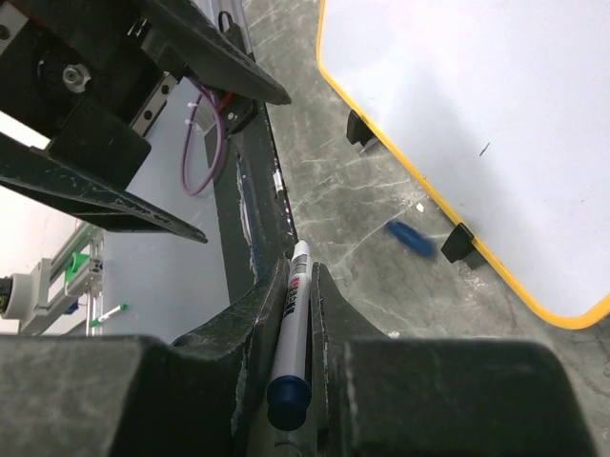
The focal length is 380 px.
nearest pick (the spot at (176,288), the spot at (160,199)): the spot at (176,288)
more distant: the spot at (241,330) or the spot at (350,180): the spot at (350,180)
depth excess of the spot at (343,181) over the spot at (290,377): 0.284 metres
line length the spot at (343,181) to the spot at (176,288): 0.306 metres
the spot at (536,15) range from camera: 0.178 metres
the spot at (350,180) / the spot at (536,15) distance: 0.208 metres
